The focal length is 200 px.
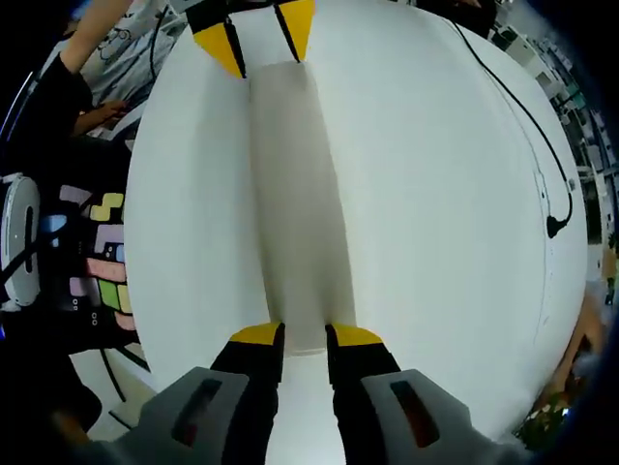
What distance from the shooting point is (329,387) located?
5.60 inches

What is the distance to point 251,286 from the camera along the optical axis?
15.1 centimetres

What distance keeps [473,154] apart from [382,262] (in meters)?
0.164

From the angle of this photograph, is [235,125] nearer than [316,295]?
No

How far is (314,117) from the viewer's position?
14.2cm

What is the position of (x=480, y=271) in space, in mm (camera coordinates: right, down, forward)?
(173, 39, 146)

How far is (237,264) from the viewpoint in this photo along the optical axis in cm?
15.3

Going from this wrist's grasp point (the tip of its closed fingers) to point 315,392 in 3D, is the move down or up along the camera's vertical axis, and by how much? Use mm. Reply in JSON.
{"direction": "down", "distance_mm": 89}

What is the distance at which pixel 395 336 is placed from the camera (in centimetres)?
14.5

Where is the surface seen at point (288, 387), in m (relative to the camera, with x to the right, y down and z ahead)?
(-0.016, 0.139, 0.143)

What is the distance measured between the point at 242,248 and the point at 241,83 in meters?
0.173

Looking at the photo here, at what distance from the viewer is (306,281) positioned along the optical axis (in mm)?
128

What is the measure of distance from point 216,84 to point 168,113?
0.216 ft

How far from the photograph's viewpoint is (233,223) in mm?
155

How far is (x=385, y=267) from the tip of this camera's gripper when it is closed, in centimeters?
6.1

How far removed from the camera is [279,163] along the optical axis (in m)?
0.134

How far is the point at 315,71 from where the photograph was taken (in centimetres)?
16.6

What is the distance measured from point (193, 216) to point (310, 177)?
0.345 ft

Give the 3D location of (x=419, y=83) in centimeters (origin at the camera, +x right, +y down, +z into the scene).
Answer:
(13.1, -17.2, 16.3)

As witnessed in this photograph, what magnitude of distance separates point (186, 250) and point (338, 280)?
0.129 meters

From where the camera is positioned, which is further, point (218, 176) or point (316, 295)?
point (218, 176)

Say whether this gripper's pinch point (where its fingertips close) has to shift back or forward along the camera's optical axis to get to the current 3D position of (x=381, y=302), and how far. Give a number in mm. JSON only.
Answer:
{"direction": "forward", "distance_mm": 20}

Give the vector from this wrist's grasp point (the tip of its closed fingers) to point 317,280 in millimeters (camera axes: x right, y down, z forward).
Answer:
(-4, -24, 1)

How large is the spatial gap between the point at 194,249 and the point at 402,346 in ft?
0.650
